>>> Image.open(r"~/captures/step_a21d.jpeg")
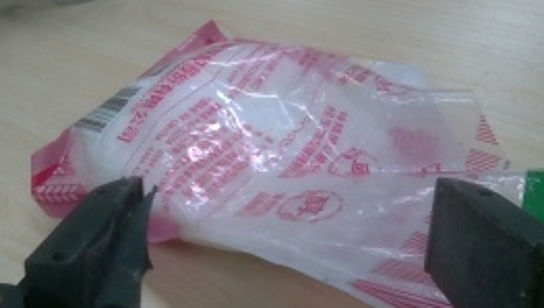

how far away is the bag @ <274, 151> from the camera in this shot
It's about 6.7 in away.
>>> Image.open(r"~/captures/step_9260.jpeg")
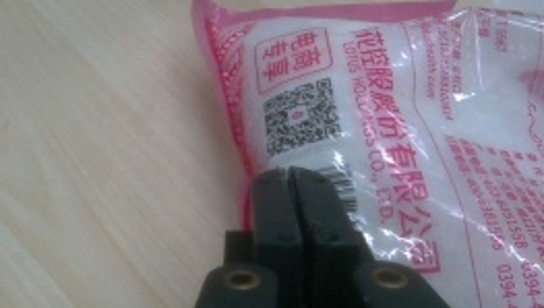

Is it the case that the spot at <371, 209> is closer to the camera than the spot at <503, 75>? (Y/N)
Y
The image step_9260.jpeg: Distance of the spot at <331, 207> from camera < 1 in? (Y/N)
N
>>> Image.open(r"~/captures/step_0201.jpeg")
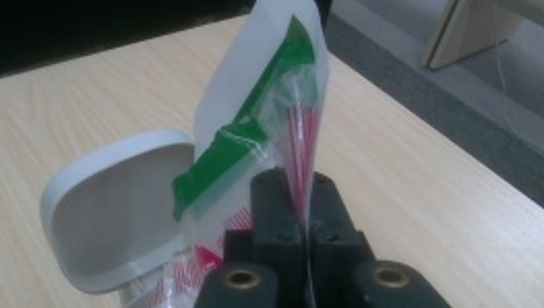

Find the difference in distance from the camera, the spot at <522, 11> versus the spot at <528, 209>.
Just about 39.1 in.
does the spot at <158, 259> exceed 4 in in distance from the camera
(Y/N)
Y
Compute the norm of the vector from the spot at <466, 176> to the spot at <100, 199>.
I get 14.9 in.
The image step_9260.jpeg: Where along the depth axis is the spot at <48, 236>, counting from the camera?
I'd say 5.6 in.
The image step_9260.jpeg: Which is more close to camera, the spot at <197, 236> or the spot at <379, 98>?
It's the spot at <379, 98>.
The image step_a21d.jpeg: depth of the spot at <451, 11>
Close to 12.4 in.
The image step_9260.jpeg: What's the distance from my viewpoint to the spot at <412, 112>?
About 4.5 in.
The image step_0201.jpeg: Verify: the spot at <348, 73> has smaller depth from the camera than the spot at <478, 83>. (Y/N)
Y
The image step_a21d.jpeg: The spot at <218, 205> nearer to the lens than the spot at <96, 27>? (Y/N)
Y
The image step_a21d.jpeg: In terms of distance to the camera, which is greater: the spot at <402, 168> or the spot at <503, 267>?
My answer is the spot at <402, 168>.
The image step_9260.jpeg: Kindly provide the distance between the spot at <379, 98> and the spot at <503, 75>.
It's about 1.5 in.
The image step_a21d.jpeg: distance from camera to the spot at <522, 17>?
Looks like 11.9 in.
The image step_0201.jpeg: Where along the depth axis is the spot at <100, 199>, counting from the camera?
I'd estimate 6.8 in.
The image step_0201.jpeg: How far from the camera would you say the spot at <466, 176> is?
Roughly 17.7 in from the viewpoint.
